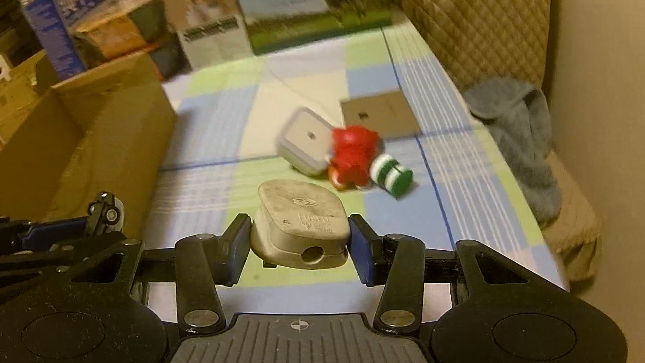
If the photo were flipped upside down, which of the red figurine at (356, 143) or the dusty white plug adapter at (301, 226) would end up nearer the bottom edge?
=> the red figurine
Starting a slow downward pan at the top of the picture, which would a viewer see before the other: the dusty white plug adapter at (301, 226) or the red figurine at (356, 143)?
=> the red figurine
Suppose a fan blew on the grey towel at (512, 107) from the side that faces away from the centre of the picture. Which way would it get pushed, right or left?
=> left
